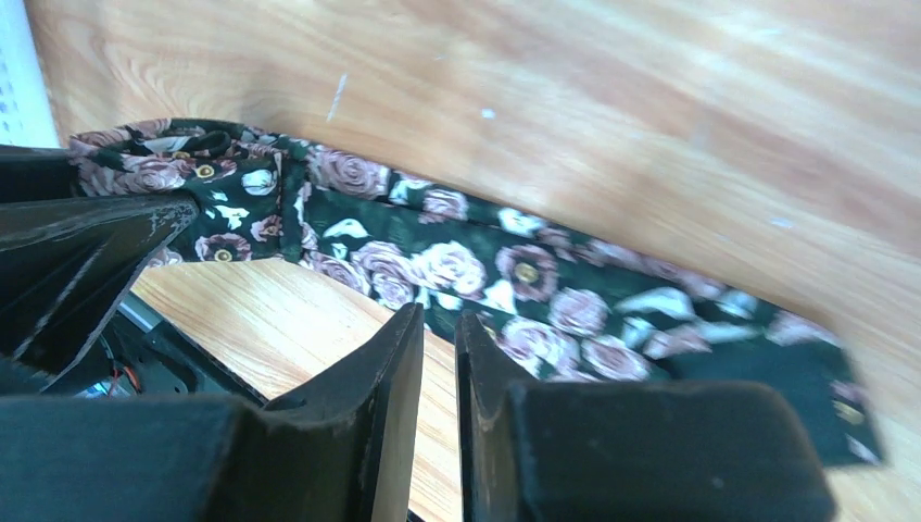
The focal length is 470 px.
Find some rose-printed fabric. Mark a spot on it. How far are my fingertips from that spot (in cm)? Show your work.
Where the fingertips would meet: pixel (437, 315), depth ≈ 14.9 cm
Rose-printed fabric: pixel (596, 314), depth ≈ 17.1 cm
Ahead = object depth - fingertip depth = 17.1 - 14.9 = 2.2 cm
Right of the fingertips ≈ 5.8 cm
Down from the fingertips ≈ 0.3 cm
Distance = √(ahead² + right² + down²) = √(2.2² + 5.8² + 0.3²) = 6.2 cm
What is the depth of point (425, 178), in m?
0.198
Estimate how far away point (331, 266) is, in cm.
22.7
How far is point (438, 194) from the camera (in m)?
0.192
